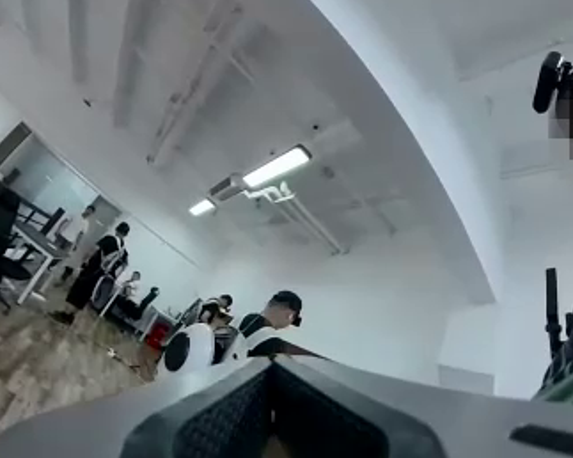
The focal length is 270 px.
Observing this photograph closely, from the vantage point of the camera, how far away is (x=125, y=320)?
4806 mm

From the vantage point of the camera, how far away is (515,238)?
6.420ft

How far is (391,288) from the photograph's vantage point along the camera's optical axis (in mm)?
2732

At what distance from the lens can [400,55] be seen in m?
1.133

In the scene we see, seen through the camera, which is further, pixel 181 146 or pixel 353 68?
pixel 181 146

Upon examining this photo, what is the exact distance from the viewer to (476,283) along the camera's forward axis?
1603 millimetres

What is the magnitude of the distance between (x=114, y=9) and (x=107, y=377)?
4.718 metres

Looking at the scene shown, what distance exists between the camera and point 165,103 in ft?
12.992

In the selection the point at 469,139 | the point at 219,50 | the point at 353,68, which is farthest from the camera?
the point at 219,50

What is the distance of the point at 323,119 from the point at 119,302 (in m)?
5.041

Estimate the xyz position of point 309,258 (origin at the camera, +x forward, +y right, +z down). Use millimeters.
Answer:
(4066, 353, 447)

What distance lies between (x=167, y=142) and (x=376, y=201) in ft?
12.394

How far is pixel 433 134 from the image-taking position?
1.192 metres

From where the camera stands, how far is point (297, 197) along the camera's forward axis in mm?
3295

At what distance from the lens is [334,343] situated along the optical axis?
2785mm

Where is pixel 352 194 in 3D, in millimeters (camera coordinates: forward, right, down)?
(3063, 762, -399)

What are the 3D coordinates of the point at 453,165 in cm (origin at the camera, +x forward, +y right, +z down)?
(129.8, 88.9, -33.1)

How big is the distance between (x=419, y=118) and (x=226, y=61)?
2.435m

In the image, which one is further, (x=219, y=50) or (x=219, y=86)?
(x=219, y=86)

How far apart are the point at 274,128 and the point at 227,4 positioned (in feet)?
4.960

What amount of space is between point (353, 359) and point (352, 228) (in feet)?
5.664

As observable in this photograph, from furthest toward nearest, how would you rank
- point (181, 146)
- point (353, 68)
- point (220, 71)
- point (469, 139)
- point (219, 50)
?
point (181, 146) → point (220, 71) → point (219, 50) → point (469, 139) → point (353, 68)

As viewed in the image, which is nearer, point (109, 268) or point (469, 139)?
point (469, 139)
